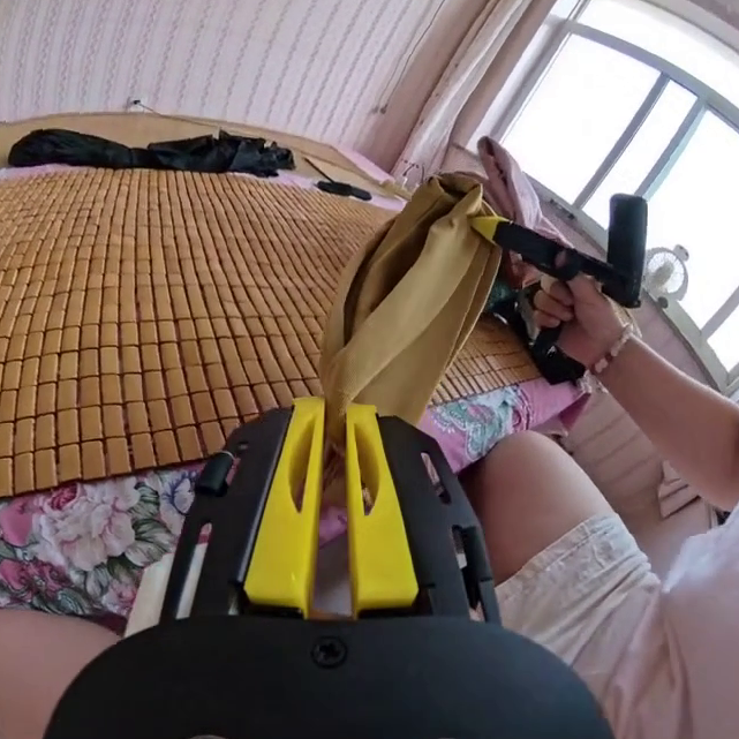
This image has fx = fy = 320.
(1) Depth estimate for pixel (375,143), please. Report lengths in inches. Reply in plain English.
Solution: Looking through the camera, pixel (375,143) is about 86.8 in away.
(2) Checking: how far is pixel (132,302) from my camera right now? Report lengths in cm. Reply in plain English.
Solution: The range from the camera to pixel (132,302) is 40.2 cm.
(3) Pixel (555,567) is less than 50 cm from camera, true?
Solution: Yes.
